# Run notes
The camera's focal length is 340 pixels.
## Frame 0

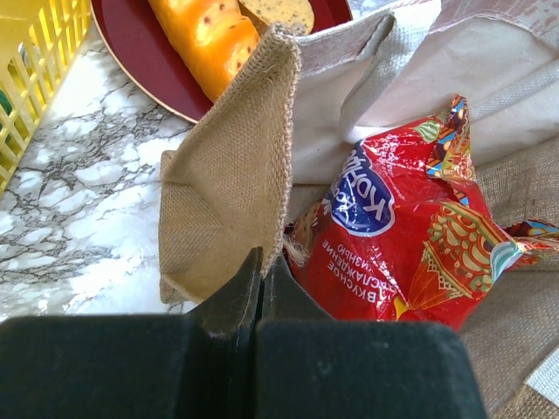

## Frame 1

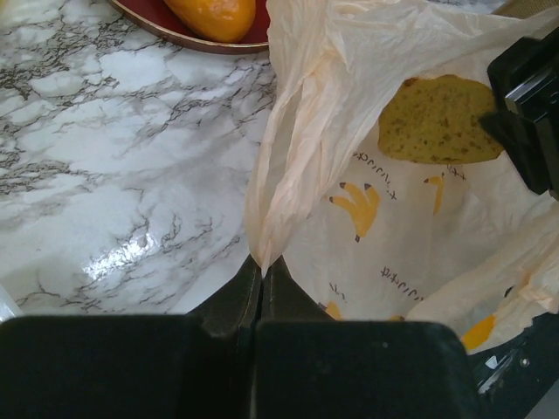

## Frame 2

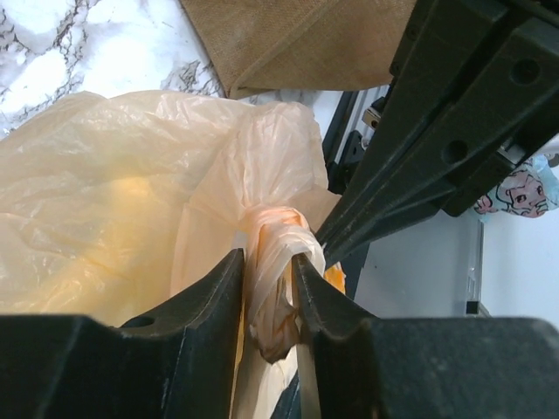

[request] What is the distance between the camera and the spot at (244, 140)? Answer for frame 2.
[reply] approx. 6.8 inches
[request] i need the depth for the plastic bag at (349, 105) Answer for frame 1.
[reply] approx. 6.0 inches
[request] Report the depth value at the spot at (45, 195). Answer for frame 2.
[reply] approx. 8.8 inches
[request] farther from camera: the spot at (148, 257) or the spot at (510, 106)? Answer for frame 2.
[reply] the spot at (148, 257)
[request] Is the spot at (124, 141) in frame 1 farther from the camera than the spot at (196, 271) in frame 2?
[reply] yes
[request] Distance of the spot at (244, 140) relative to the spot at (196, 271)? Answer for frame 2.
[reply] approx. 3.3 inches
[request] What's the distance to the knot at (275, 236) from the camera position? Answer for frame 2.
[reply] approx. 5.2 inches
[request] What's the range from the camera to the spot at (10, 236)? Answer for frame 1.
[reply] approx. 10.5 inches
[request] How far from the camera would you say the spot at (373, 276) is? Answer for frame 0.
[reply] approx. 9.3 inches
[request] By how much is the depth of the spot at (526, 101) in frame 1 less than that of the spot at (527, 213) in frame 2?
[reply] 26.5 inches
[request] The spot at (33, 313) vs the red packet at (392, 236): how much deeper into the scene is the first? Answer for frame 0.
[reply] approx. 1.9 inches
